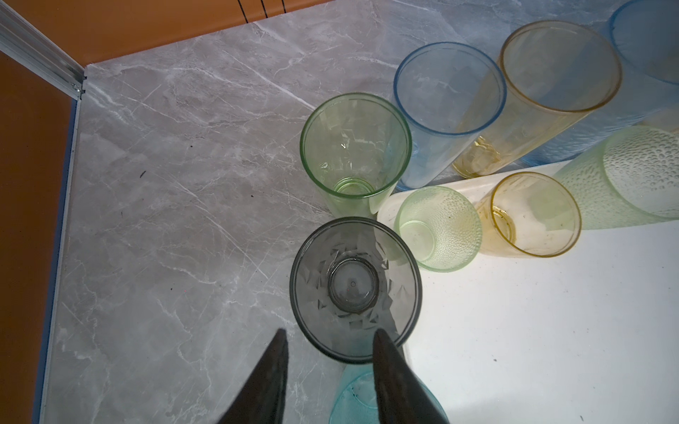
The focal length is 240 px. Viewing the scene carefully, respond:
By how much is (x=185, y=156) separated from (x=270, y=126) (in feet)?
0.435

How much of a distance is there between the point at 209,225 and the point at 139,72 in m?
0.302

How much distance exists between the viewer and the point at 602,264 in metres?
0.264

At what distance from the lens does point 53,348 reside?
293 millimetres

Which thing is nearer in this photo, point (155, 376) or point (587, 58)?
point (587, 58)

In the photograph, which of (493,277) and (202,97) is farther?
(202,97)

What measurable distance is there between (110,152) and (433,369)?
519 mm

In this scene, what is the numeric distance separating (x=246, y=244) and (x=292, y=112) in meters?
0.192

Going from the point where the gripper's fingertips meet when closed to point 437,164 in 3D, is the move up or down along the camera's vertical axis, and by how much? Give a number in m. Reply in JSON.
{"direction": "up", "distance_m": 0.089}

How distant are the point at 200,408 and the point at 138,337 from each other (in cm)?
11.0

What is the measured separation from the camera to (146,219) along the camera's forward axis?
1.080 ft

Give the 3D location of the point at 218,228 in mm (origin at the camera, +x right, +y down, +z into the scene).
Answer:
(-150, 25, 317)

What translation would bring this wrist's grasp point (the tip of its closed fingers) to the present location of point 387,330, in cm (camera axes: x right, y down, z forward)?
(4.1, 3.1, 7.6)

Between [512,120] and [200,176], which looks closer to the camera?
[512,120]

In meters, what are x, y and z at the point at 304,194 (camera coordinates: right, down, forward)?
(-0.035, -0.018, 0.320)

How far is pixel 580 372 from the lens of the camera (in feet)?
0.784

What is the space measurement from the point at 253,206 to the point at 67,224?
272 millimetres

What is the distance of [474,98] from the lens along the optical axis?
0.690ft

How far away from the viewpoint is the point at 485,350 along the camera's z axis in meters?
0.251

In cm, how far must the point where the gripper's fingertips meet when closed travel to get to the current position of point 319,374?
20.5

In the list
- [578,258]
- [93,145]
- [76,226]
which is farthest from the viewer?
[93,145]

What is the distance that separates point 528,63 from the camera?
207 mm

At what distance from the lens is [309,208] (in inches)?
12.34

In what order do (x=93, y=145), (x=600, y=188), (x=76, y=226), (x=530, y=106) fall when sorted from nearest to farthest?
1. (x=530, y=106)
2. (x=600, y=188)
3. (x=76, y=226)
4. (x=93, y=145)

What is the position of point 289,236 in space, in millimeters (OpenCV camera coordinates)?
(-53, 34, 306)

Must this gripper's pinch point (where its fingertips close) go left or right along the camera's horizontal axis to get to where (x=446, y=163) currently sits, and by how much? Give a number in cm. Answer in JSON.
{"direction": "right", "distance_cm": 10.8}

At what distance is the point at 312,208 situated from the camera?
1.027ft
